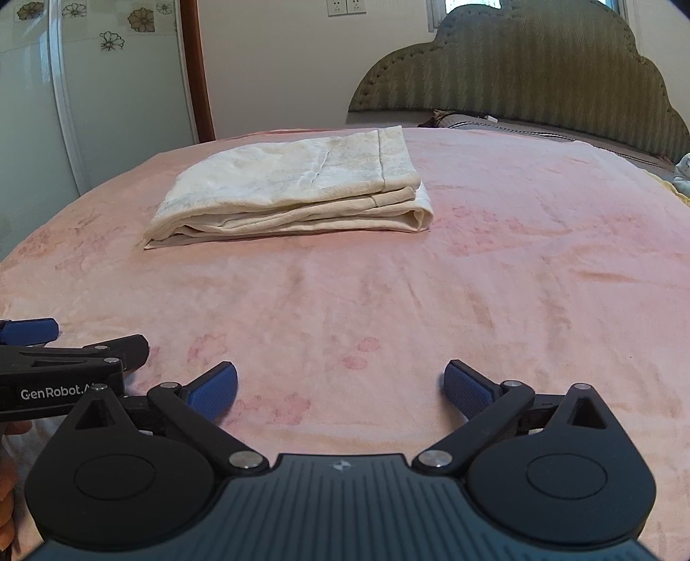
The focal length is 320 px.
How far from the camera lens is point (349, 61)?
1.203 metres

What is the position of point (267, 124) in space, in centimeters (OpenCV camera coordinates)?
(-41.8, -84.8, 142.2)

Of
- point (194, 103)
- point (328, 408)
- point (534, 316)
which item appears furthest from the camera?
point (194, 103)

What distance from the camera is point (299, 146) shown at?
1.187ft

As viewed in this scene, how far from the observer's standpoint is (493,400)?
86mm

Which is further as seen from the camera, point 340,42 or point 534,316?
point 340,42

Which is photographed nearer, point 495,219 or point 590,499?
point 590,499

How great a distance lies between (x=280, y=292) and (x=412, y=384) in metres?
0.100

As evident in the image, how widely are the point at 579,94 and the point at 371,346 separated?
181.4cm

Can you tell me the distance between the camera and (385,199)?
24.6cm

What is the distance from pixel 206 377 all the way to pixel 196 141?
1.753 m

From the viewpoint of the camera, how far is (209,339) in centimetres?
16.5

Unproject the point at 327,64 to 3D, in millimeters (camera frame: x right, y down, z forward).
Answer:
(-107, -1065, 1220)

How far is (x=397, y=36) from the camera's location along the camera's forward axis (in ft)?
3.646

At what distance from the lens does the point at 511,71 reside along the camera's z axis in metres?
1.111

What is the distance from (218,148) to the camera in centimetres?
57.7

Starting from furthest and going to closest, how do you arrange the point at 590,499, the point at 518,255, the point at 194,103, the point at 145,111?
1. the point at 194,103
2. the point at 145,111
3. the point at 518,255
4. the point at 590,499

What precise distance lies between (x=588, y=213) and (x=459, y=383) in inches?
11.78

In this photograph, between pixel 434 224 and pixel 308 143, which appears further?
pixel 308 143

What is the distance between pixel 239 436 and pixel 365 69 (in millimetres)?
1553

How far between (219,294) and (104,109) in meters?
1.170

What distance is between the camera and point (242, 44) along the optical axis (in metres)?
1.165

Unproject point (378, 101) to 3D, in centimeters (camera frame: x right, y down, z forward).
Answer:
(12.9, -87.6, 127.9)
